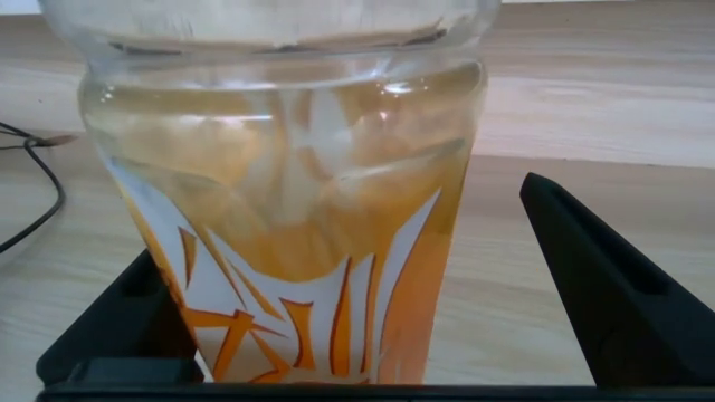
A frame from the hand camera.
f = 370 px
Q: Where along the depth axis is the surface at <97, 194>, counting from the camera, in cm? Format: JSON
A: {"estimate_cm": 35.0}
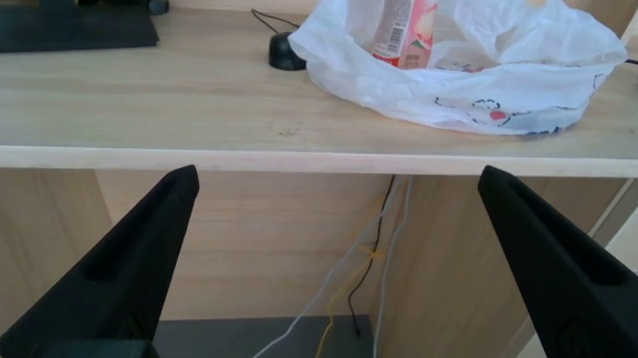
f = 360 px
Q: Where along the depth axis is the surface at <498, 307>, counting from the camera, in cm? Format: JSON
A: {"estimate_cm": 54.1}
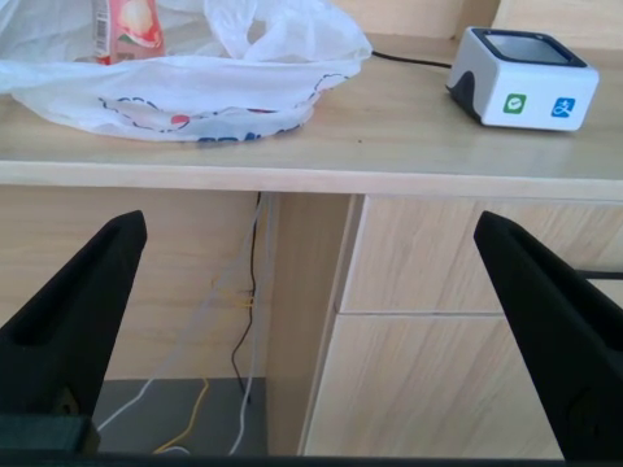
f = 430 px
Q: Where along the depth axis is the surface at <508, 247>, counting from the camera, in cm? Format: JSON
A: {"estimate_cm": 11.9}
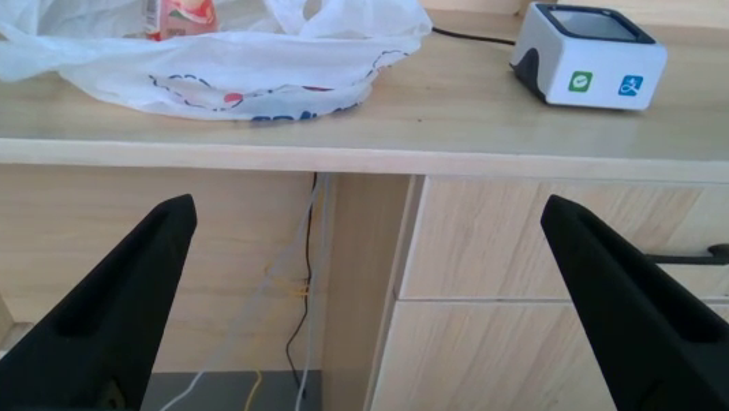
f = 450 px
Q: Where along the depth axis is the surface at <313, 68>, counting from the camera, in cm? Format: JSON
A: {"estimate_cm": 34.0}
